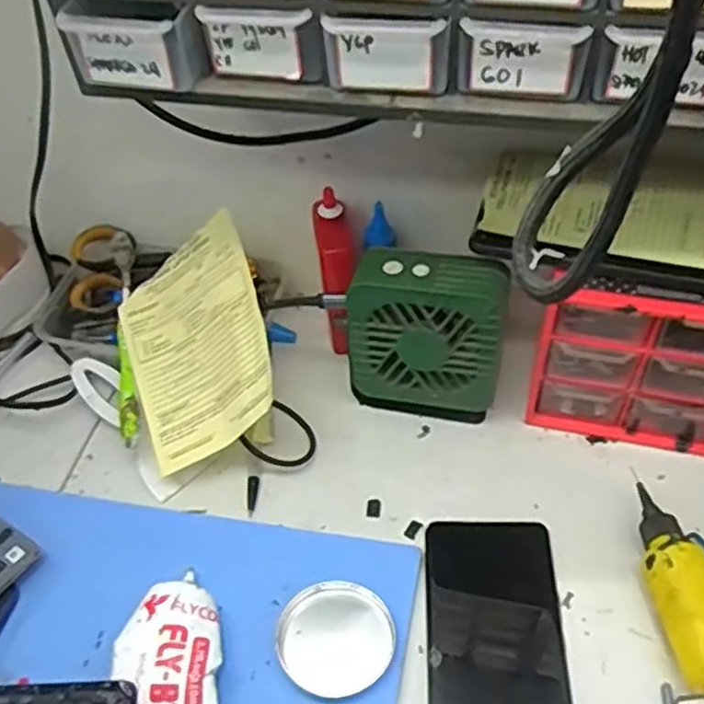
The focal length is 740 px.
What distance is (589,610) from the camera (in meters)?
0.411

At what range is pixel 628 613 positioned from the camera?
411 mm

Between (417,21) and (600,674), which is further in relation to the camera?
(600,674)

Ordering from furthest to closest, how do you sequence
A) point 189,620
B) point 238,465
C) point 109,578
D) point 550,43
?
point 238,465 → point 109,578 → point 189,620 → point 550,43

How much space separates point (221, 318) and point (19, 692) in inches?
9.79

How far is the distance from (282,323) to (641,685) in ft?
1.154

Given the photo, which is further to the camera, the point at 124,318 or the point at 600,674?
the point at 124,318

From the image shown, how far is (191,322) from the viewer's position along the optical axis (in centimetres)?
50.3

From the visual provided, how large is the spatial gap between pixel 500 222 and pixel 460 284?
0.146 feet

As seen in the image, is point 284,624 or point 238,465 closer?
point 284,624

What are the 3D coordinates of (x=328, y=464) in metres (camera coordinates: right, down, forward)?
(-0.016, 0.076, 0.489)

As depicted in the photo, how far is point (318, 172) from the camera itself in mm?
512

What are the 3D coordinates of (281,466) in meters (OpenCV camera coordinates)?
(-0.046, 0.077, 0.484)

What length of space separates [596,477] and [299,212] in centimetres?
27.1

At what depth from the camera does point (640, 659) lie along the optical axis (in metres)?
0.392

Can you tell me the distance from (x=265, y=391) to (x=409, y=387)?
0.101m

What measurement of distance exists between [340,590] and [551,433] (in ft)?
0.600

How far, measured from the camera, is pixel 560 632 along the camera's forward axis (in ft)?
1.307

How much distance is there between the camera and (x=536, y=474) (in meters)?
0.474

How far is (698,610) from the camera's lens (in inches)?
14.71

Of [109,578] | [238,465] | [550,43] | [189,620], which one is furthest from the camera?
[238,465]

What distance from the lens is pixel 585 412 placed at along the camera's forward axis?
495 millimetres

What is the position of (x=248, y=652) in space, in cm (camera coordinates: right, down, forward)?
(-5.7, 16.6, 39.2)
